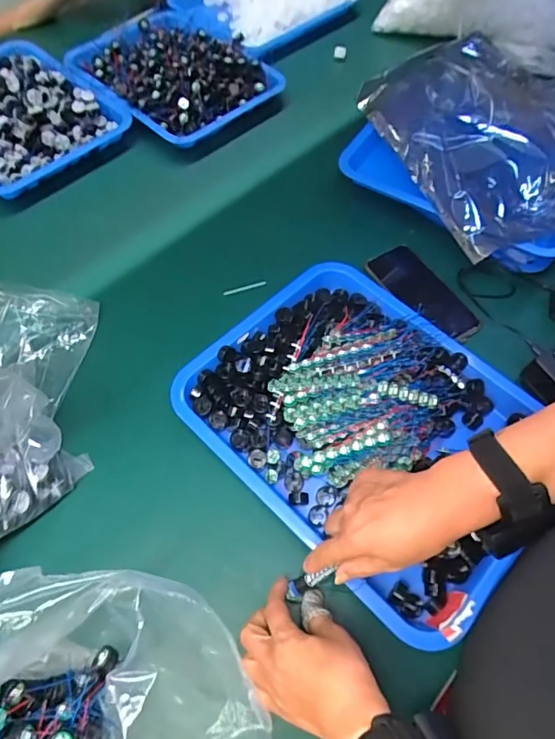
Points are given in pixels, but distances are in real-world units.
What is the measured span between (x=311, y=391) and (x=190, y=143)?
1.562 feet

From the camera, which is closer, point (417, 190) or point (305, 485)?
point (305, 485)

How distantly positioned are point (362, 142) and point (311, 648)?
25.15 inches

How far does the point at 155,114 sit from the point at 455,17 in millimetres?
554

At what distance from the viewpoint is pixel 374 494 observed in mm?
410

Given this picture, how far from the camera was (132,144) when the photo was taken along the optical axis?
2.429 feet

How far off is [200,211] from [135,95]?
0.20m

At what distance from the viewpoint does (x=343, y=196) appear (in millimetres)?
752

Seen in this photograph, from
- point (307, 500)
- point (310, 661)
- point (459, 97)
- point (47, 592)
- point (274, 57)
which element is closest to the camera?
point (47, 592)

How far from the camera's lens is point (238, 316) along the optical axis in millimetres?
738

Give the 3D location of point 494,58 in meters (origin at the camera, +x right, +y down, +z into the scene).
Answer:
(0.306, -0.440, 0.688)

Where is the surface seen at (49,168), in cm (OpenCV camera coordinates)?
(-33.5, -29.7, 71.4)

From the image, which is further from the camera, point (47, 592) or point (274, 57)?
point (274, 57)

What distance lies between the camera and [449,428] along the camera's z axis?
552 mm

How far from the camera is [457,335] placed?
2.093ft

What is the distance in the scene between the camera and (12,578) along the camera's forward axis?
340mm

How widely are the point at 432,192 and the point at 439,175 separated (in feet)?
0.11

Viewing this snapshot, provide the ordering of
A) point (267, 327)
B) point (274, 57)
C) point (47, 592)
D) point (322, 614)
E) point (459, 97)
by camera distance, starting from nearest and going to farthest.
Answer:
point (47, 592) → point (322, 614) → point (267, 327) → point (459, 97) → point (274, 57)

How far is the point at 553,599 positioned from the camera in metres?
0.30

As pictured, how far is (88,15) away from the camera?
0.86 metres

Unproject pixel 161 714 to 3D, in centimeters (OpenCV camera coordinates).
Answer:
(-9.5, 28.5, 40.4)

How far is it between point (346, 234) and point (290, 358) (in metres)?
0.30

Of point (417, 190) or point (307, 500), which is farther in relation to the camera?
point (417, 190)
